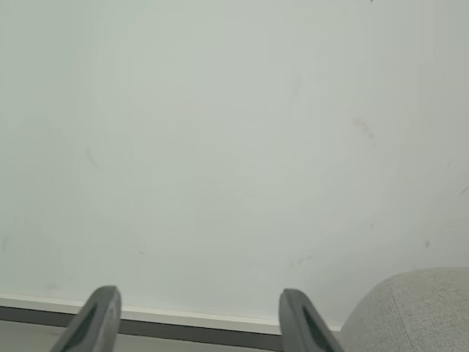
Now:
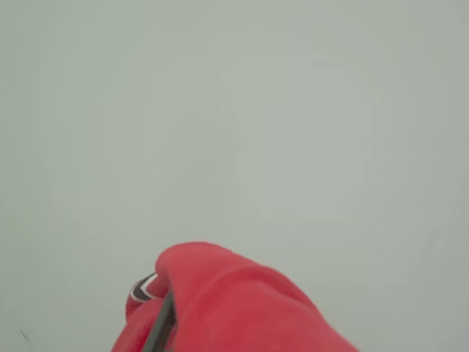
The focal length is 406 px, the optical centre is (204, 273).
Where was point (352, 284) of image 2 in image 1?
[226, 138]
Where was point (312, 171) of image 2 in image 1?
[179, 16]
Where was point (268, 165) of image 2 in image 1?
[133, 11]
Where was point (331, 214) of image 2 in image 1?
[200, 64]
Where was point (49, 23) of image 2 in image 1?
out of view
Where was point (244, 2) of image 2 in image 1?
out of view
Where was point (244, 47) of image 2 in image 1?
out of view
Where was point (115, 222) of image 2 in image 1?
out of view
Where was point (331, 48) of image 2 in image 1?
out of view
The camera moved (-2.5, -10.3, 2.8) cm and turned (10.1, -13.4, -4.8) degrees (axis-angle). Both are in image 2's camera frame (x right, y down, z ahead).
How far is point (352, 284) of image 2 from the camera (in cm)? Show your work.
Same point in image 1: (226, 138)
Lens distortion: small
Corrected for the turn = (226, 138) rotated by (-10.1, 13.4, 4.8) degrees = (330, 216)
Disparity in y = 216 - 284 = -68 px
Pixels from centre = 216 - 273 = -57 px
Depth = (focal length · move down - pixels from centre · move ahead) / disparity = (406 · (-10.3) - (-57) · 2.8) / (-68) = (-4181.8 - (-159.6)) / (-68) = -4022.2 / (-68) = 59.1 cm
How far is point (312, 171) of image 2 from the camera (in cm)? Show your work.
Same point in image 1: (179, 16)
Lens distortion: small
Corrected for the turn = (179, 16) rotated by (-10.1, 13.4, 4.8) degrees = (290, 106)
Disparity in y = 106 - 171 = -65 px
Pixels from centre = 106 - 273 = -167 px
Depth = (focal length · move down - pixels from centre · move ahead) / disparity = (406 · (-10.3) - (-167) · 2.8) / (-65) = (-4181.8 - (-467.6)) / (-65) = -3714.2 / (-65) = 57.1 cm
